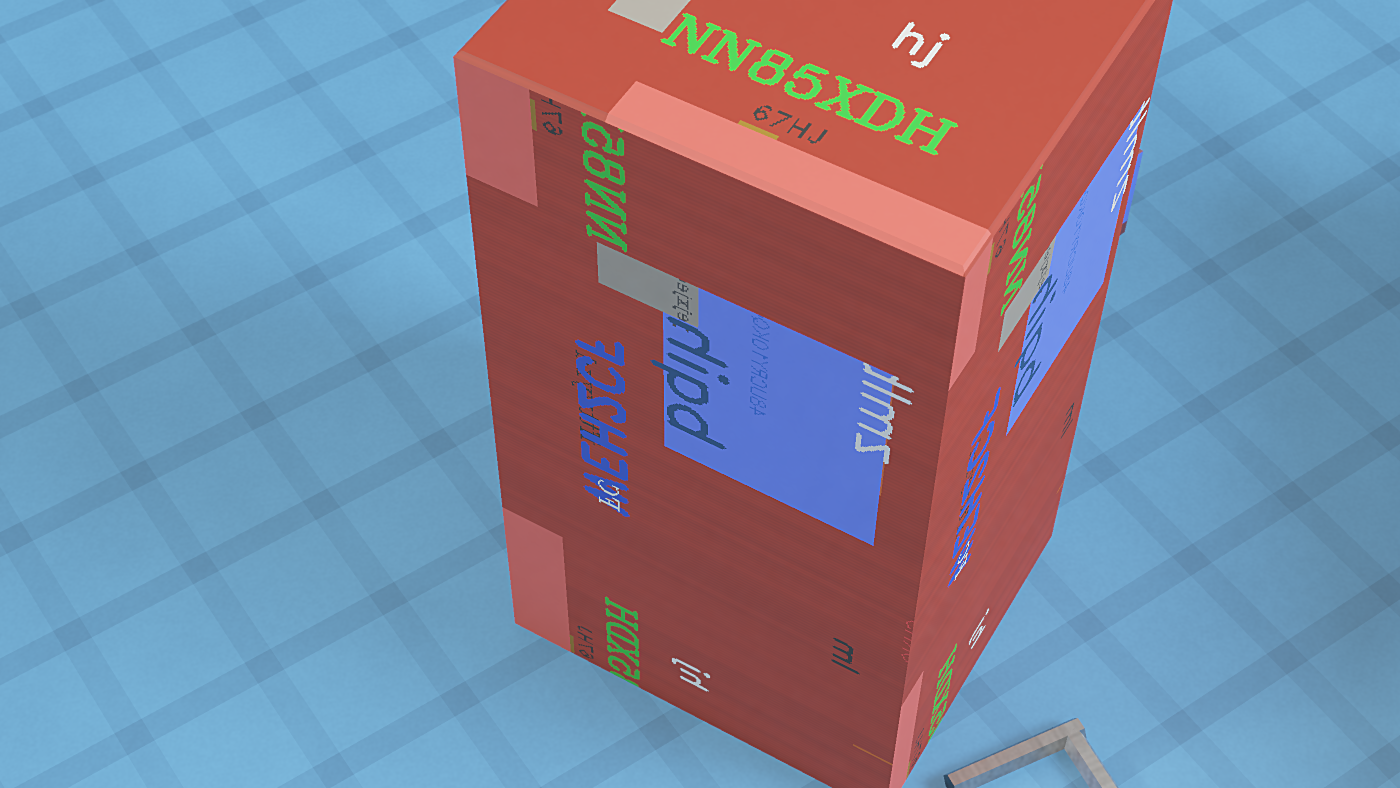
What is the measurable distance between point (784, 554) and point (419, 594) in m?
0.09

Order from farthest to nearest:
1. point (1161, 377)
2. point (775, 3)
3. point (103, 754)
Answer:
point (1161, 377), point (103, 754), point (775, 3)

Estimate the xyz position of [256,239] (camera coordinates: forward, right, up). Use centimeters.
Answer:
(43.5, -8.5, 3.0)

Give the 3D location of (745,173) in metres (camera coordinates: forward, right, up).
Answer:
(0.266, 0.005, 0.026)

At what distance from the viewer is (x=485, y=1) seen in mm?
477

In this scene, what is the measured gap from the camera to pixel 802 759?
0.36 meters

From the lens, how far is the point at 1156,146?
1.482 feet

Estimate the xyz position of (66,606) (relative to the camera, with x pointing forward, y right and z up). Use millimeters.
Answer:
(384, -107, -36)

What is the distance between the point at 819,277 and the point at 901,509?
1.59 inches

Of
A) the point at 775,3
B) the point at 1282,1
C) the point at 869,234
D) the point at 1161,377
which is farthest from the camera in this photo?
the point at 1282,1

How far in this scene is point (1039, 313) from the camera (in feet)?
0.99

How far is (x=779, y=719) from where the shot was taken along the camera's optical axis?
356 mm

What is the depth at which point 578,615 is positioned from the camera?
0.37 m

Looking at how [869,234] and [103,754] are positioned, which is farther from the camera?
[103,754]

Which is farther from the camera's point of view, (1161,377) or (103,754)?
(1161,377)

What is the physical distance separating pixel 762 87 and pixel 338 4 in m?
0.22

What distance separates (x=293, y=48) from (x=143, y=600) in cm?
13.5

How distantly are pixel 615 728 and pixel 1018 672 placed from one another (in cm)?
6.8

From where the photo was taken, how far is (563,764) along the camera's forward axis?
366 millimetres

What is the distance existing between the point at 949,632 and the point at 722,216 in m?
0.10

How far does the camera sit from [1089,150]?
28.8cm

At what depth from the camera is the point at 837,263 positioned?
268mm
